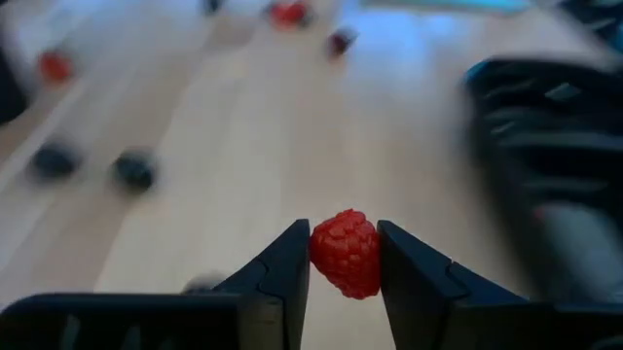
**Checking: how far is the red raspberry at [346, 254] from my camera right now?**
Roughly 0.091 m from the viewpoint.

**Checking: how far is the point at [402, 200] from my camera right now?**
Roughly 0.209 m from the viewpoint.

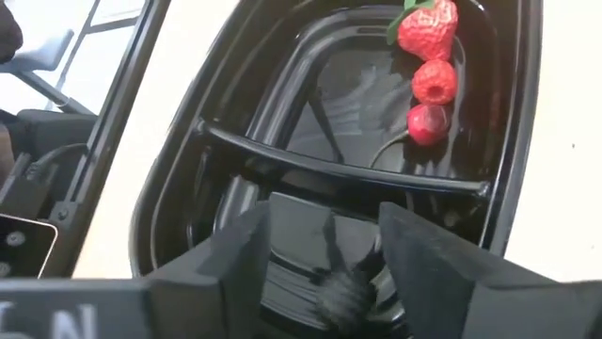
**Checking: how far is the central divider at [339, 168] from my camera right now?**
Roughly 0.133 m from the viewpoint.

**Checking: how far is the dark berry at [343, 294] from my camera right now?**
Roughly 0.140 m from the viewpoint.

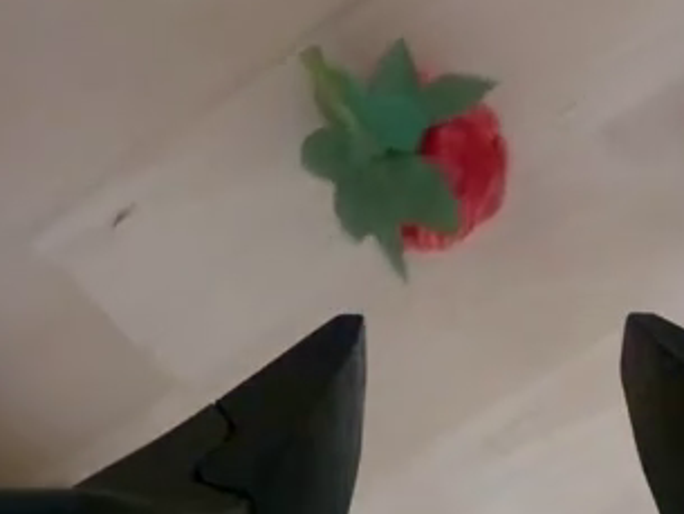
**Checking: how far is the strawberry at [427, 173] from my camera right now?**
Roughly 0.111 m from the viewpoint.

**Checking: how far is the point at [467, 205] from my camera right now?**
Roughly 0.117 m from the viewpoint.

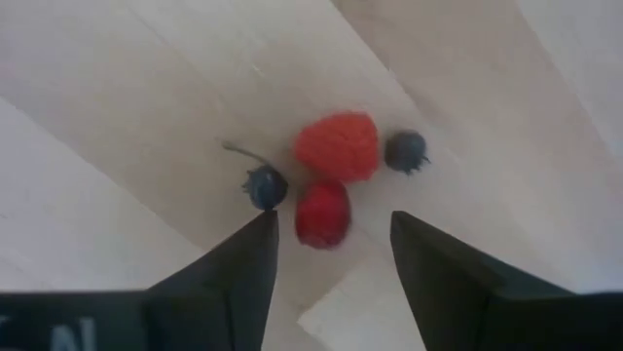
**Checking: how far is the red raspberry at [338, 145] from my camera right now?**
Roughly 0.098 m from the viewpoint.

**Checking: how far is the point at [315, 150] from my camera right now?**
Roughly 0.101 m from the viewpoint.

